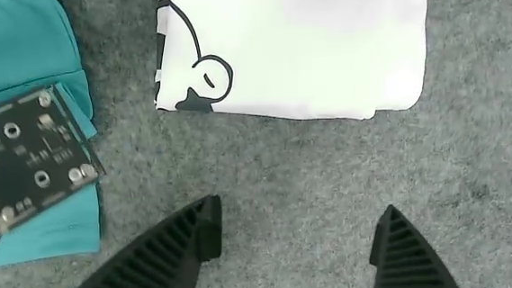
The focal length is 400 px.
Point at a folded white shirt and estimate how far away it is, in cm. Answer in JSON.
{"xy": [312, 17], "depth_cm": 23.8}
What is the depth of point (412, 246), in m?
0.10
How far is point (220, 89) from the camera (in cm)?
23.9
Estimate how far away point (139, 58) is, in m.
0.25
